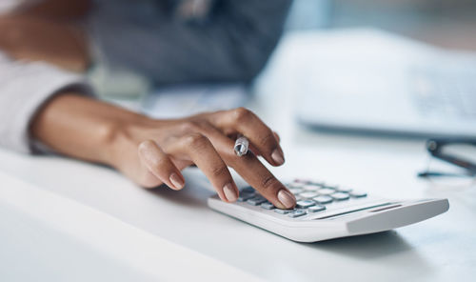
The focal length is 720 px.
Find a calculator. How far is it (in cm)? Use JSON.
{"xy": [327, 211], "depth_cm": 47.9}
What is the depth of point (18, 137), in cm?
63.2
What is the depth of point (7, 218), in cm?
52.0
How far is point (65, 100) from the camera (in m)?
0.662
